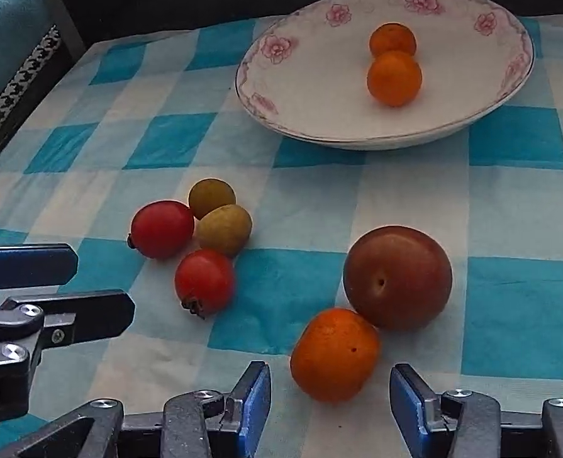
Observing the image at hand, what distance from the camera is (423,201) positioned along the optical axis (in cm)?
22.1

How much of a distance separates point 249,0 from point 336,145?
8.74 inches

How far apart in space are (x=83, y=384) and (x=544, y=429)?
0.668ft

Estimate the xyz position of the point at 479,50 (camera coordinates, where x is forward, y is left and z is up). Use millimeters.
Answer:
(266, -124, 118)

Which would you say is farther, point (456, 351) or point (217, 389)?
point (217, 389)

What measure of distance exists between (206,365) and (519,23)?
26.2 cm

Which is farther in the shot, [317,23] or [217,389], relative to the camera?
[317,23]

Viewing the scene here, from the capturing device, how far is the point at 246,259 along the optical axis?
0.755ft

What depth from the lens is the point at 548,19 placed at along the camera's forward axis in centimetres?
29.0

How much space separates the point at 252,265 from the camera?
227 millimetres

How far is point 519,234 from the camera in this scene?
193mm

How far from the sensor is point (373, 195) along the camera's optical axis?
9.16 inches

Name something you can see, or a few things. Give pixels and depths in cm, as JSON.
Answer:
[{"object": "floral plate", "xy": [317, 107], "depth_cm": 27.9}, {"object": "plum", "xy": [397, 277], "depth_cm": 15.9}, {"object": "loose orange", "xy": [334, 353], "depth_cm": 14.1}]

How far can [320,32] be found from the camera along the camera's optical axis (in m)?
0.32

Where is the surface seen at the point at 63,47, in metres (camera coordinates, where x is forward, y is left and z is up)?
(0.455, 0.247, 0.204)

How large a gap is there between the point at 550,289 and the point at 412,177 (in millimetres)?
92

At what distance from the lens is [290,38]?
31.5 cm

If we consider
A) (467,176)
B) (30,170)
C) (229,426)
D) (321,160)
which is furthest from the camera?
(30,170)
